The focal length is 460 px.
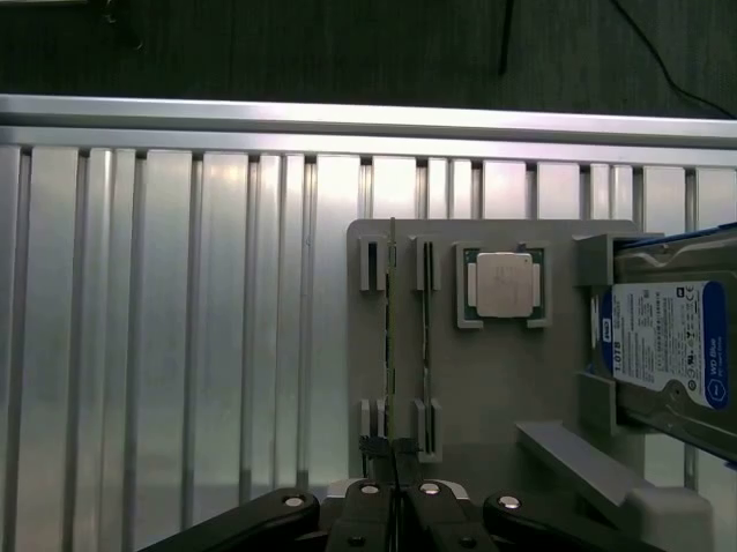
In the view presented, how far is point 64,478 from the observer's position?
30.5 centimetres

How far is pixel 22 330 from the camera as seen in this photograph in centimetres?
30.8

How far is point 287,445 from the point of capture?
311mm

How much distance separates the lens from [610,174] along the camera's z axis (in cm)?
33.1

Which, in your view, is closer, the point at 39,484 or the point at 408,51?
the point at 39,484

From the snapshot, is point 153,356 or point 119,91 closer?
point 153,356

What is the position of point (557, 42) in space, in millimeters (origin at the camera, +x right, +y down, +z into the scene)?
(507, -628, 1218)

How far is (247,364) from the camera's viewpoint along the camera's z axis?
313 mm

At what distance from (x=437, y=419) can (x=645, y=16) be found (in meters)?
1.44

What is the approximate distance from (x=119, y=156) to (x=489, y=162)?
260 millimetres

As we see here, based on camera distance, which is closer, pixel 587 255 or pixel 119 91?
pixel 587 255

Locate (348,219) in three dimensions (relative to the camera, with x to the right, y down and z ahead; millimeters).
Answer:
(-14, -39, 318)

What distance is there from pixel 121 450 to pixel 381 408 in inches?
7.14

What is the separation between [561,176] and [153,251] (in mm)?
294

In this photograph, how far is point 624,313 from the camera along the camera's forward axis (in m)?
0.27

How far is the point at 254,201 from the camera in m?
0.32

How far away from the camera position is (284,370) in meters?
0.31
